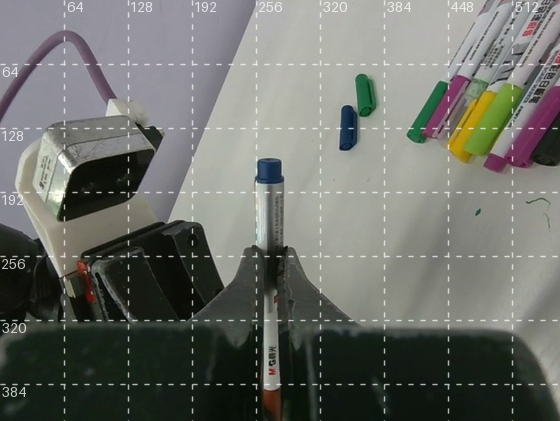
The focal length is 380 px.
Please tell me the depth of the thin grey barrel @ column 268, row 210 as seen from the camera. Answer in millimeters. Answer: approximately 137mm
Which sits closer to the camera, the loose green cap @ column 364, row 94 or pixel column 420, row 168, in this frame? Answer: pixel column 420, row 168
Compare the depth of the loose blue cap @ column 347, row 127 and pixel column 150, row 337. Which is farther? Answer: the loose blue cap @ column 347, row 127
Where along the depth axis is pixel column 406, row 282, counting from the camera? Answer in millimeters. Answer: approximately 239mm
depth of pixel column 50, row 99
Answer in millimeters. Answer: approximately 625mm
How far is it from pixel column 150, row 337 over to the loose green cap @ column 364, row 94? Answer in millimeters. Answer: approximately 314mm
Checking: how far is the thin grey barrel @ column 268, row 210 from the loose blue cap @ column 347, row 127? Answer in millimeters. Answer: approximately 208mm
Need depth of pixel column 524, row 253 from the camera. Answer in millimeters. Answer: approximately 186mm
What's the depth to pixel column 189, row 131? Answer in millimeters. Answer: approximately 733mm
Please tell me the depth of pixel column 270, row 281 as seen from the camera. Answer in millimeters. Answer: approximately 105mm
